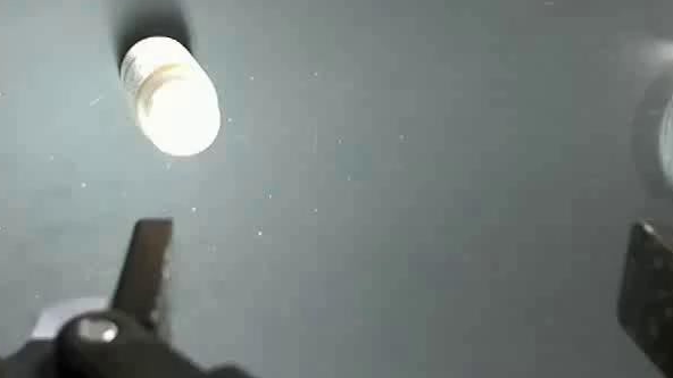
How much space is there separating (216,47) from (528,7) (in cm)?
23.6

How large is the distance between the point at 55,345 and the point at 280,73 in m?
0.483

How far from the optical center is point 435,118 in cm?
64.1

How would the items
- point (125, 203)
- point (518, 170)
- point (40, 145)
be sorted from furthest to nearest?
point (518, 170) > point (125, 203) > point (40, 145)

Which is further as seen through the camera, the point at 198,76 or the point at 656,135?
the point at 656,135

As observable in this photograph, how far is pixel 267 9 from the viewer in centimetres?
56.2

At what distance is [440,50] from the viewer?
2.034ft

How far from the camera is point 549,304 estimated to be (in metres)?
0.754

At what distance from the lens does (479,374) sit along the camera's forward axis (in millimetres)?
759

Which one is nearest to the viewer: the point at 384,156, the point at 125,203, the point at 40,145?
the point at 40,145

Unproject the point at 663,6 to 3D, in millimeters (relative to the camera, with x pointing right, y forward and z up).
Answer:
(251, 671, 143)

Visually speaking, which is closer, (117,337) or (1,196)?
(117,337)

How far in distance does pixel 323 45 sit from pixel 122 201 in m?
0.180

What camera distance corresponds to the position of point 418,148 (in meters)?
0.646

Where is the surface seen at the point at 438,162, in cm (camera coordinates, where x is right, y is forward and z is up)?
(7.7, 65.8, 2.1)

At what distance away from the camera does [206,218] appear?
0.607 metres

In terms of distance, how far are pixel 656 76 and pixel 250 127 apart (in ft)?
1.101

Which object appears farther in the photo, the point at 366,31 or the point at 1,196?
the point at 366,31

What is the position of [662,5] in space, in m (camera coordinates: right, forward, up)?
(0.249, 0.670, 0.143)

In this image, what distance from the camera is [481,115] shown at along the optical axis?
0.654 metres

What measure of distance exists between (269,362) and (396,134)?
211 millimetres

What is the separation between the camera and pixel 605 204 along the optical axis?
0.730m

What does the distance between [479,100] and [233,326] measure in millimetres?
258
